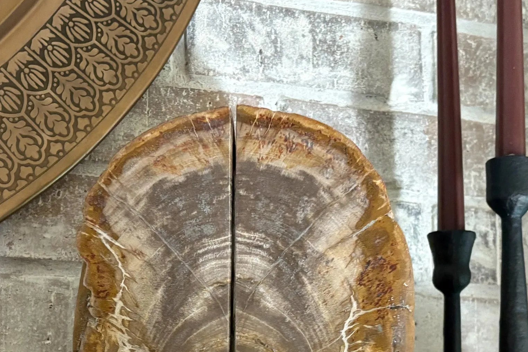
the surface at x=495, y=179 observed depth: 79.9 cm
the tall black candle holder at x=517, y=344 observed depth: 78.9 cm
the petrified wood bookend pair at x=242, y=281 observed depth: 71.6 cm
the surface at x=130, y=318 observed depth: 70.1 cm
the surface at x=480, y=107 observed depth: 96.7 cm
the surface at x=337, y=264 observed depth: 71.9 cm
